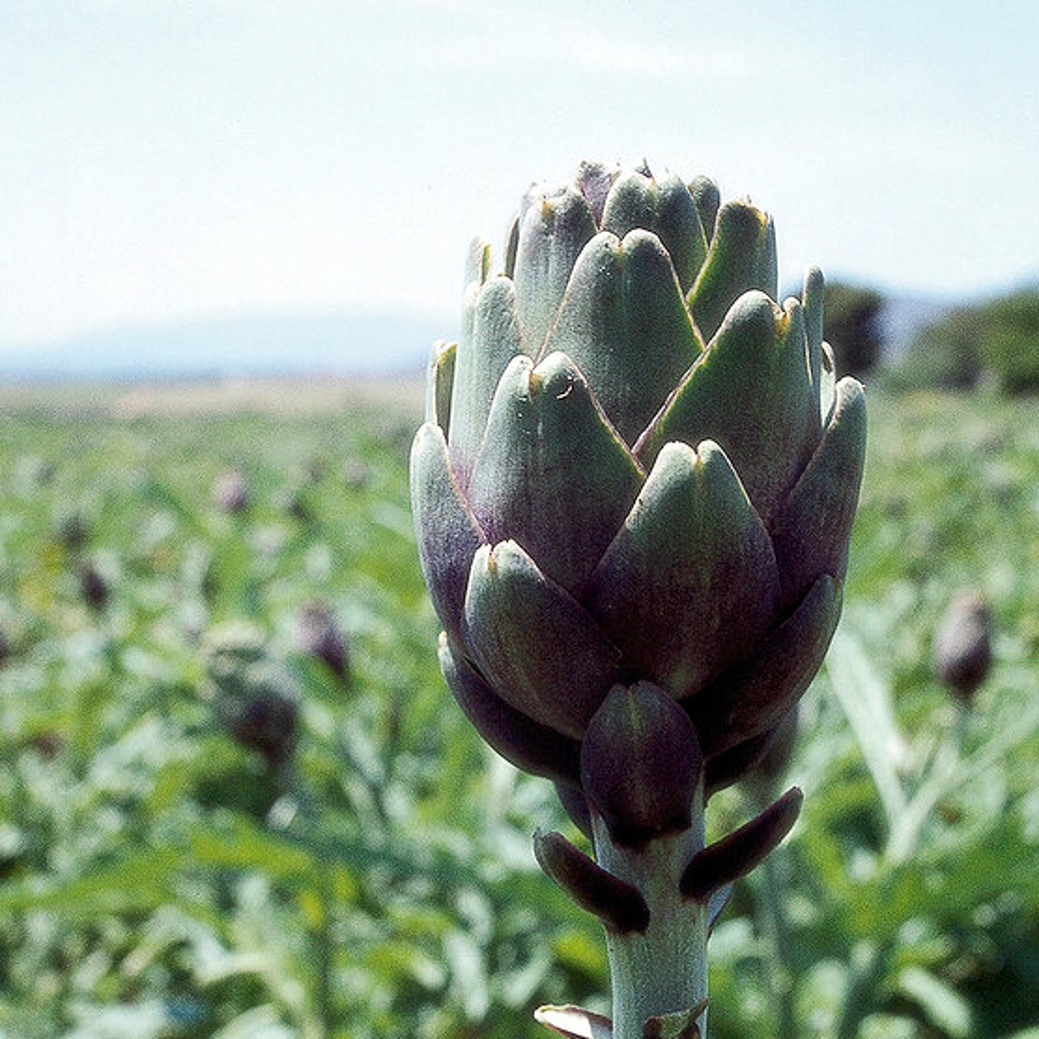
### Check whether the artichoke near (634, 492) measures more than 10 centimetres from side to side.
no

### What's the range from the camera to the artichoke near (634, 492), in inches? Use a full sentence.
The distance between the lens and the artichoke near (634, 492) is 15.1 inches.

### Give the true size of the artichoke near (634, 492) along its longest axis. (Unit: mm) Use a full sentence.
Lengthwise, the artichoke near (634, 492) comes in at around 112 millimetres.

